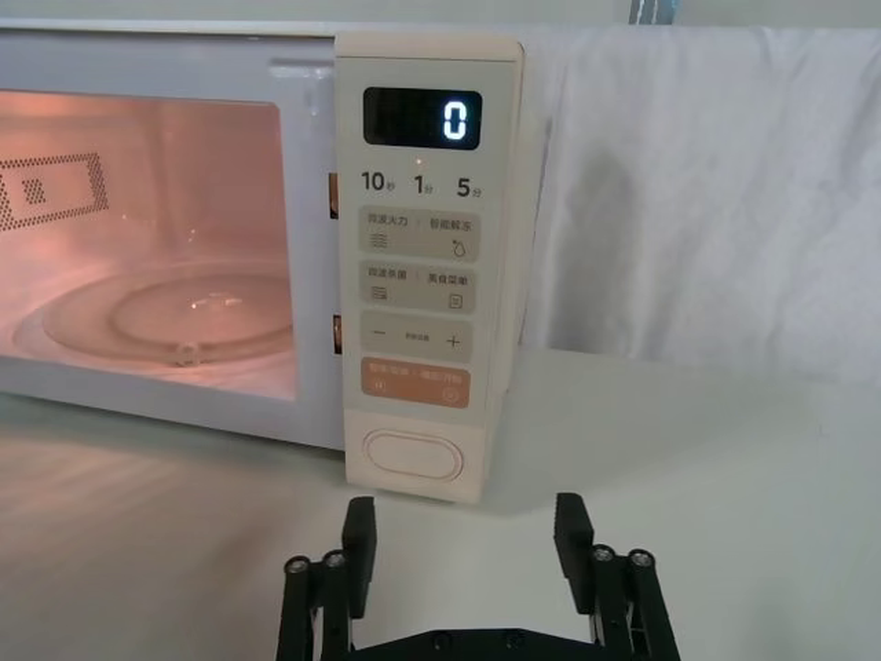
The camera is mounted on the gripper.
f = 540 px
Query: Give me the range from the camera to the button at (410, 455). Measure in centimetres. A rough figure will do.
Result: 31 centimetres
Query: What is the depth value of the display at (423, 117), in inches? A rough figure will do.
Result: 9 inches
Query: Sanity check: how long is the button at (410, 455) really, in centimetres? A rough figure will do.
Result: 6 centimetres
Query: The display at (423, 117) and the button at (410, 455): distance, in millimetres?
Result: 177 millimetres
